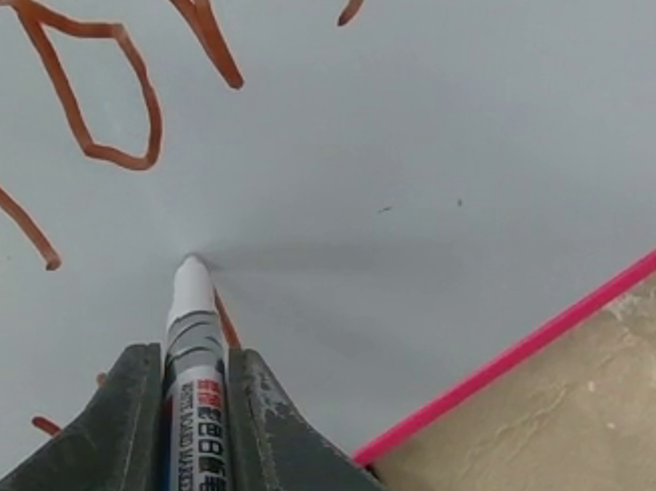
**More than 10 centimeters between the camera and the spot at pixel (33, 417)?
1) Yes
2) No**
1

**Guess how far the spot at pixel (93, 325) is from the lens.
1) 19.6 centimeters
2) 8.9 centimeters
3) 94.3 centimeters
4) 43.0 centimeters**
1

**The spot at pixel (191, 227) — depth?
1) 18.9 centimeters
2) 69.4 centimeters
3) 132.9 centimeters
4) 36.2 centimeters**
1

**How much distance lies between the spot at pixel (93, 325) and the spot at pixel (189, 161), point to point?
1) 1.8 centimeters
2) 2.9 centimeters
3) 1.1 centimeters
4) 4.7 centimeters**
4

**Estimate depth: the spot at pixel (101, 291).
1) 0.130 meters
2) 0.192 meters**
2

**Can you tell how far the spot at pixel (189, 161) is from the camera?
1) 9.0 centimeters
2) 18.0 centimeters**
2

